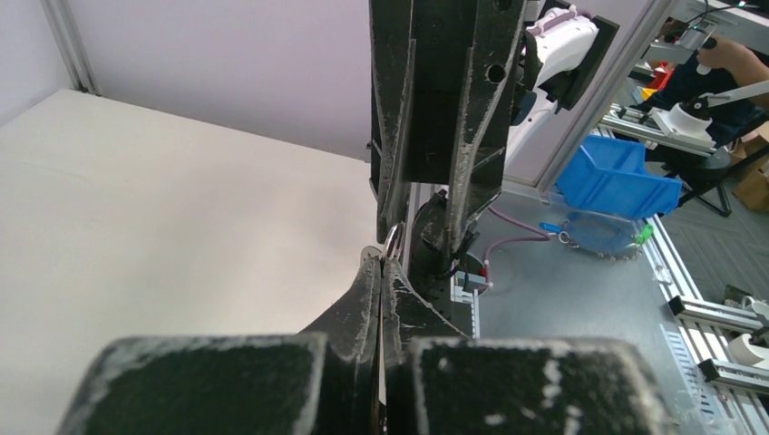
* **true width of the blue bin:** 23.2 centimeters
